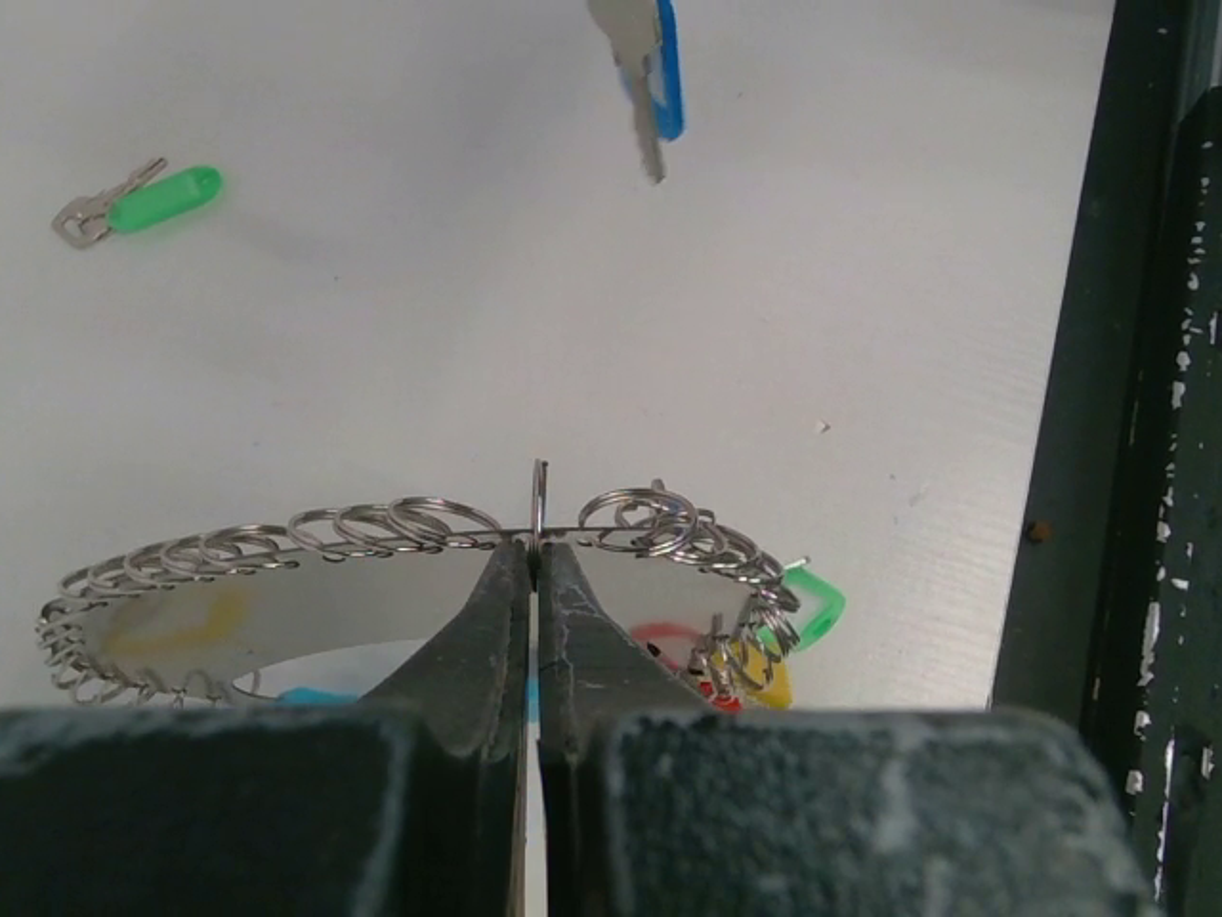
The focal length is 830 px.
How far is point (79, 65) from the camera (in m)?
0.373
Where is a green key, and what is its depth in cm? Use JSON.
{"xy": [188, 190], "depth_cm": 33.6}
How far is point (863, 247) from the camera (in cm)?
31.3
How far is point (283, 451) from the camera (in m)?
0.294
